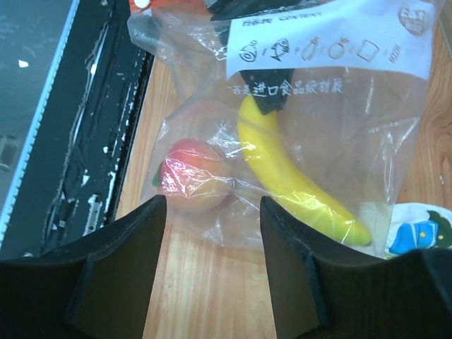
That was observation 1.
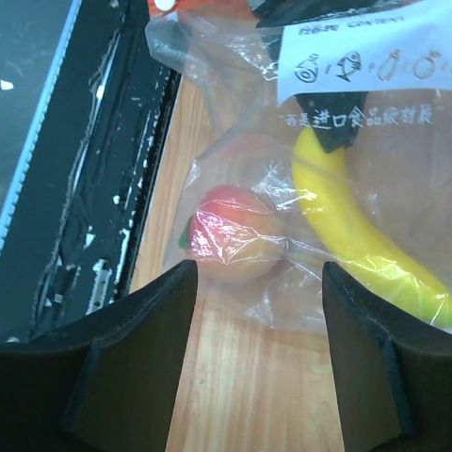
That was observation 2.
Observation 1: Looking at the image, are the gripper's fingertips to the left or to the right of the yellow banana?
left
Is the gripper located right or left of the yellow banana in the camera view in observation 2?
left
